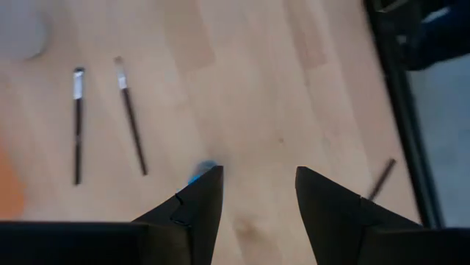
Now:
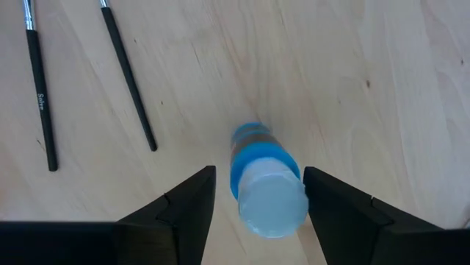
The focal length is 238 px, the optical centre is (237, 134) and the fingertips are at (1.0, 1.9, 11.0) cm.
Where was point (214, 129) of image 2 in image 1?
[183, 163]
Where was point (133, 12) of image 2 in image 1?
[140, 91]
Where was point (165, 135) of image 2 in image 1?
[153, 165]
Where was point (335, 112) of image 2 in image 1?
[260, 156]
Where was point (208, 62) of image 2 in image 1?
[183, 122]
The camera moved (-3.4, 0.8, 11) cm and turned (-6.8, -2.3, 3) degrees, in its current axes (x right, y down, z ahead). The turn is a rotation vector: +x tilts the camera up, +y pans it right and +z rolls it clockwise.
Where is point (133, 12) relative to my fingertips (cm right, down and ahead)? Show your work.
In image 1: (140, 91)
Lens distortion: small
Without the rotation = (140, 91) rotated by (6.8, 2.3, -3) degrees = (146, 67)
Shift in y = 67 - 12 = 55 px
Pixels from centre = 67 - 134 = -67 px
Depth = (focal length * move down - pixels from centre * move ahead) / shift = (238 * 0.8 - (-67) * 11) / 55 = (190.4 - (-737)) / 55 = 927.4 / 55 = 16.9 cm
Right of the camera = (x - centre x) * depth / focal length = (133 - 237) * 16.9 / 238 = -7.4 cm
Down from the camera = (y - centre y) * depth / focal length = (12 - 134) * 16.9 / 238 = -8.7 cm
From the fingertips = (right, down, depth) - fingertips = (-7.4, -8.7, 16.9) - (1.0, 1.9, 11.0) = (-8.4, -10.6, 5.9) cm
Between the fingers? no
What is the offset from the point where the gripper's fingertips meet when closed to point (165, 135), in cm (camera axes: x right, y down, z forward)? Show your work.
In image 1: (153, 165)
Lens distortion: small
Without the rotation = (153, 165) rotated by (6.8, 2.3, -3) degrees = (165, 140)
Shift in y = 140 - 135 = 5 px, too small to triangulate
Depth by eye ~ 18.4 cm
Right of the camera = (x - centre x) * depth / focal length = (165 - 237) * 18.4 / 238 = -5.6 cm
Down from the camera = (y - centre y) * depth / focal length = (135 - 134) * 18.4 / 238 = 0.1 cm
From the fingertips = (right, down, depth) - fingertips = (-5.6, 0.1, 18.4) - (1.0, 1.9, 11.0) = (-6.6, -1.8, 7.4) cm
Between the fingers? no
